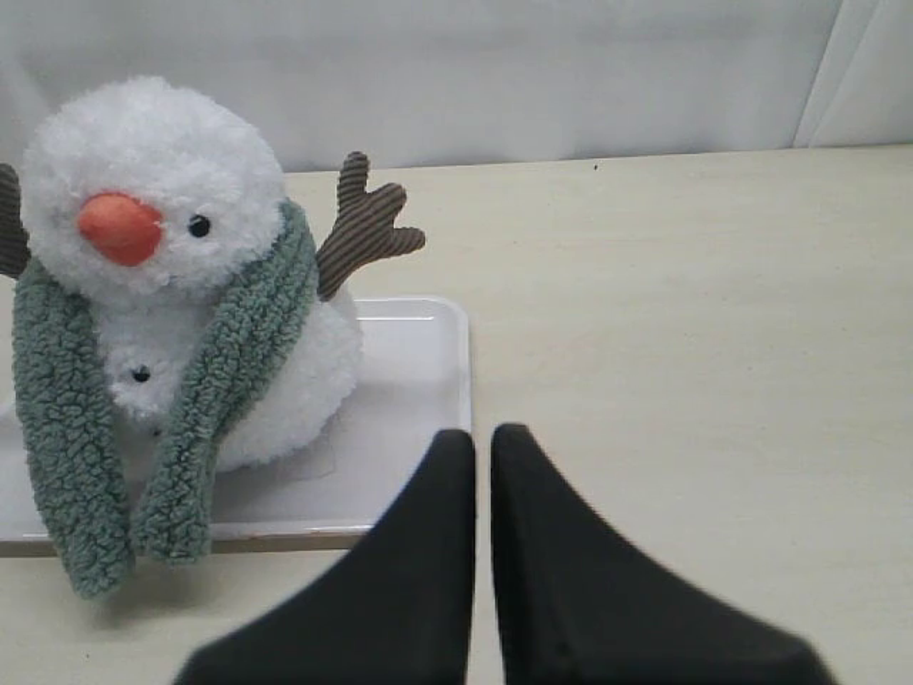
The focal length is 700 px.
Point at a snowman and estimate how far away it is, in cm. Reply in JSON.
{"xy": [189, 334], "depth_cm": 29.5}
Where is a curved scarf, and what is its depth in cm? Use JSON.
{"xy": [64, 407], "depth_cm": 28.2}
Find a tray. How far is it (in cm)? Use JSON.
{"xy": [318, 498], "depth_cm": 34.8}
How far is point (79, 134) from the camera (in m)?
0.270
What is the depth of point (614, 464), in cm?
36.5
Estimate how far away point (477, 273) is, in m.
0.529
